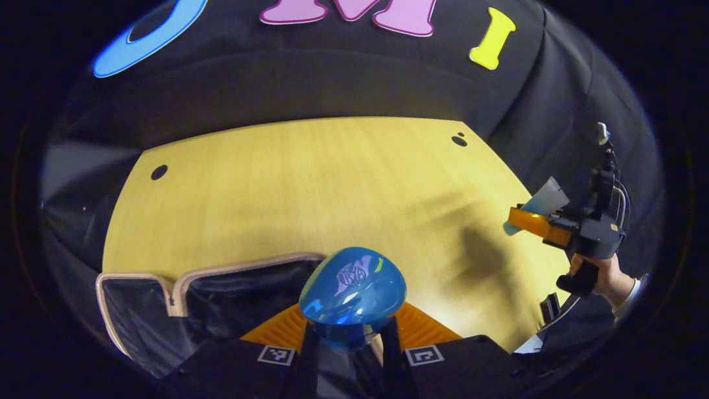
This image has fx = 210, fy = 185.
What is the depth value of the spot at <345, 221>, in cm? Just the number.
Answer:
36.5
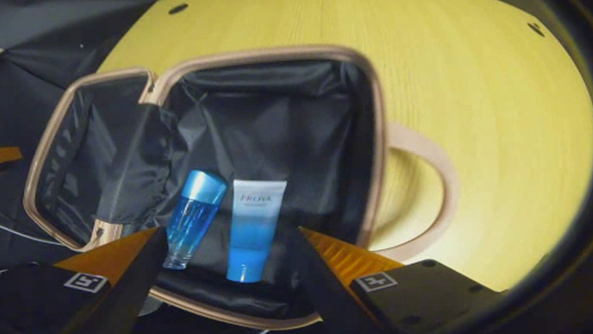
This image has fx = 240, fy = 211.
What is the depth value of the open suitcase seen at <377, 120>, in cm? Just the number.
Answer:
18.6
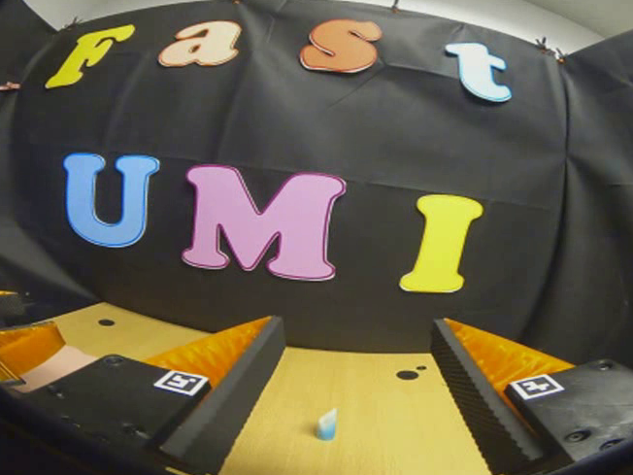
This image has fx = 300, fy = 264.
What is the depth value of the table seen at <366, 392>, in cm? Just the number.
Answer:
61.9
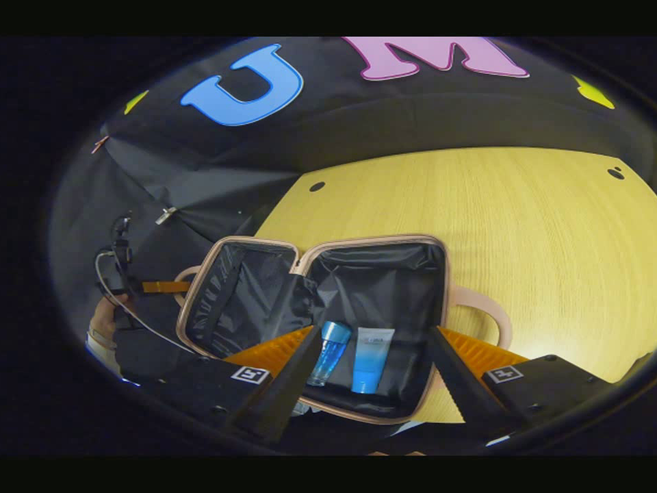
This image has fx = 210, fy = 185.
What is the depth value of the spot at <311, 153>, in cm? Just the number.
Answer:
60.8
